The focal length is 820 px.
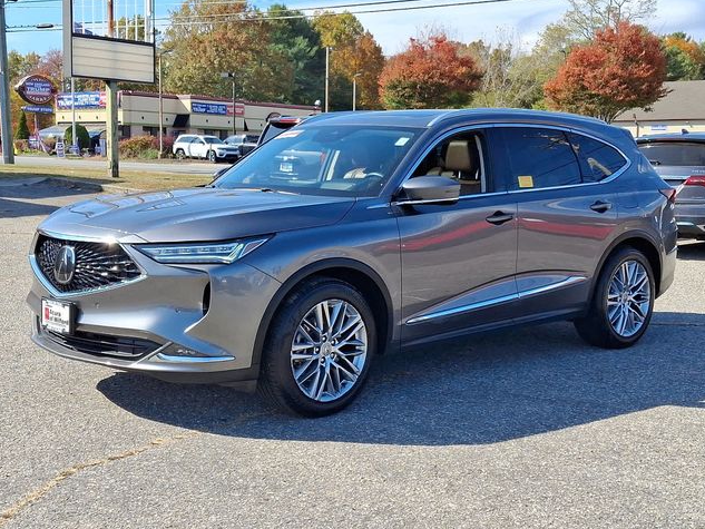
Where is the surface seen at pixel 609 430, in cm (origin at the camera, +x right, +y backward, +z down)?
(144, -462, 93)

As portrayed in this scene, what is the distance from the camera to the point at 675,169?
37.7ft

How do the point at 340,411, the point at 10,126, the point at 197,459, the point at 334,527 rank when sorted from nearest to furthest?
the point at 334,527
the point at 197,459
the point at 340,411
the point at 10,126

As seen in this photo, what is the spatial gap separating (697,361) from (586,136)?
1.90m

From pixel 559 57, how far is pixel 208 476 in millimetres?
58842

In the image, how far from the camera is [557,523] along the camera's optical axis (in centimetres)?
347

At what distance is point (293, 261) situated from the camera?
14.4 ft

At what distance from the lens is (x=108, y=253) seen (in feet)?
14.2

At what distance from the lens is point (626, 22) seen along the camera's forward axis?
40626 mm

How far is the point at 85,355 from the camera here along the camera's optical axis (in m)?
4.43

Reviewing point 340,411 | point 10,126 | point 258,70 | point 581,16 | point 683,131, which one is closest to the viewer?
point 340,411

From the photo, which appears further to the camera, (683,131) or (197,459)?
(683,131)

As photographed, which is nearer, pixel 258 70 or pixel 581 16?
pixel 581 16

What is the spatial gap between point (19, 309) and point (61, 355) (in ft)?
10.5

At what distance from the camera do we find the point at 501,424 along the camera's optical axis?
4.65 m

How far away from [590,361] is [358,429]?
2381mm

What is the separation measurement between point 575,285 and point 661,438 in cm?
175

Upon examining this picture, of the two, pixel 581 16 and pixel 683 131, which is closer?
pixel 683 131

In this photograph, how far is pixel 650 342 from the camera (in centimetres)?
678

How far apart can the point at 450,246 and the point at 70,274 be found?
2268 mm

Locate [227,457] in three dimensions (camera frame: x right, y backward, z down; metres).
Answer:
(-0.62, -4.09, 0.96)

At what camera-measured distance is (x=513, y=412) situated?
487 centimetres

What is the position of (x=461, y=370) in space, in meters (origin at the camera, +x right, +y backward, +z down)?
(0.77, -5.77, 0.74)
